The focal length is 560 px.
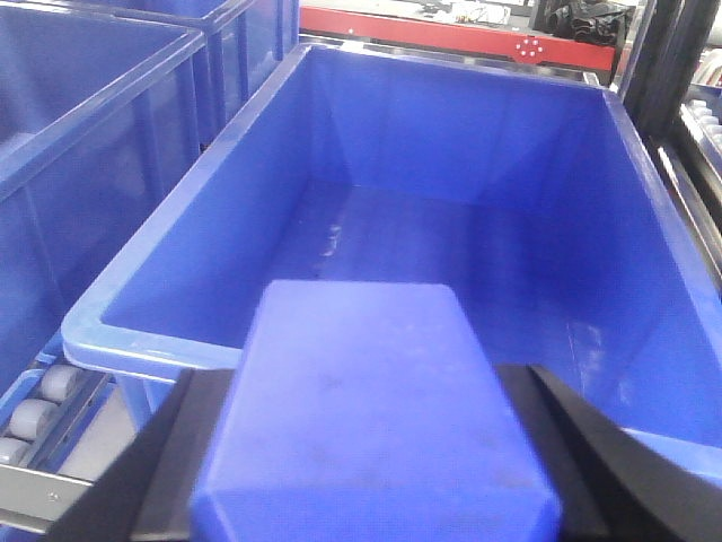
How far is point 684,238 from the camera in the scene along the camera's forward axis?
0.388 meters

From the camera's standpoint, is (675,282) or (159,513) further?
(675,282)

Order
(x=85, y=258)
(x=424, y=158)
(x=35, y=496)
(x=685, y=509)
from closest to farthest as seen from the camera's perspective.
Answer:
(x=685, y=509) < (x=35, y=496) < (x=85, y=258) < (x=424, y=158)

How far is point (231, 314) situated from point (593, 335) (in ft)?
1.029

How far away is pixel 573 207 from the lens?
0.608 meters

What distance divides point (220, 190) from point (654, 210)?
0.323m

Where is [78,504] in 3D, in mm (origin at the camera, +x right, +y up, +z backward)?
(-36, -33, -73)

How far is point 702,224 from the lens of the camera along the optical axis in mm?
710

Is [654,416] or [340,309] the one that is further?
[654,416]

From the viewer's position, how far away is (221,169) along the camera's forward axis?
41.6 centimetres

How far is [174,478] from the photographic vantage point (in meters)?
0.078

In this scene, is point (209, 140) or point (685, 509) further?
point (209, 140)

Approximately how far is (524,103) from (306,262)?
29.8cm

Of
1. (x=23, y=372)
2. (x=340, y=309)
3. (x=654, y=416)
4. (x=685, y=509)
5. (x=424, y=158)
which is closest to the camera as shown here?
(x=685, y=509)

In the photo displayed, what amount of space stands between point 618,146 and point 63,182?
18.84 inches

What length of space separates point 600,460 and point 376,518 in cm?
3.7

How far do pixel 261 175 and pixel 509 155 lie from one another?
30.5 cm

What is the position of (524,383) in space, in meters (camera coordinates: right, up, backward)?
(0.031, -0.025, -0.107)

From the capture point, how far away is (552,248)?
25.15 inches

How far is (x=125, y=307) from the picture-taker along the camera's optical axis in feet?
1.018

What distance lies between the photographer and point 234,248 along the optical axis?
1.524ft

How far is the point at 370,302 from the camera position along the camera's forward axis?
10.0cm

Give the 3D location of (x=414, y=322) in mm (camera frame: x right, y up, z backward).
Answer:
(9, -12, -94)
